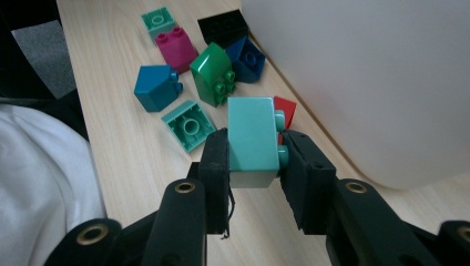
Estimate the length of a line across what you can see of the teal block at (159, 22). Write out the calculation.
Real size: about 3.3 cm
Endpoints: (146, 29), (172, 16)
Size in the image = sqrt((172 - 146)^2 + (29 - 16)^2) = 29 px
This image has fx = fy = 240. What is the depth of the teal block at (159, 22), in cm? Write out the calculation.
Depth = focal length * real size / size in the image = 240 * 3.3 / 29 = 27.3 cm
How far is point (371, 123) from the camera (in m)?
0.15
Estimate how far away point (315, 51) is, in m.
0.17
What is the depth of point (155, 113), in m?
0.23
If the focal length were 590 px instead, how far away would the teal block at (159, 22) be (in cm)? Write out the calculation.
Depth = focal length * real size / size in the image = 590 * 3.3 / 29 = 67.1 cm
